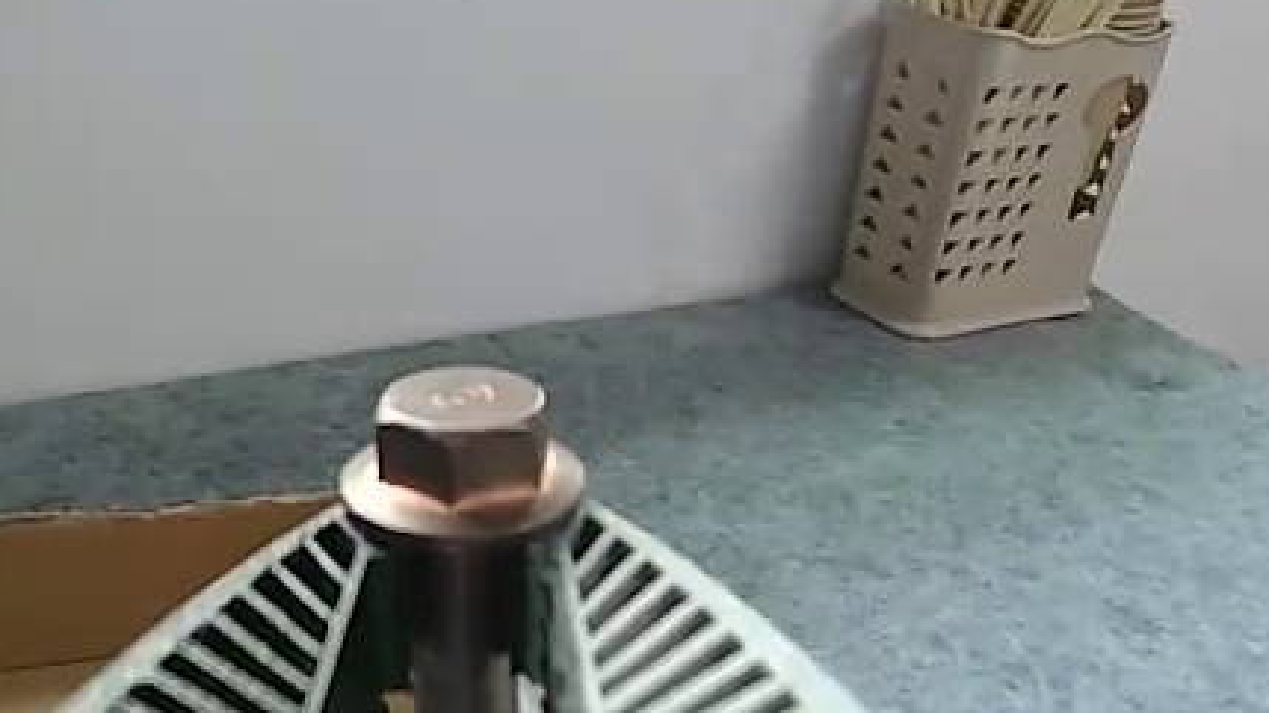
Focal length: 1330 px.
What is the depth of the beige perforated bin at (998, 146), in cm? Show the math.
Real span ≈ 15.6 cm
Edges: (970, 328), (1027, 38)
Apparent span = √((1027 - 970)² + (328 - 38)²) = 296 px
Depth = focal length · real span / apparent span = 1330 · 15.6 / 296 = 70.1 cm
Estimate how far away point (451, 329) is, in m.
0.615
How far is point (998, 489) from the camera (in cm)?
55.3
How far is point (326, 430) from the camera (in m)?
0.529
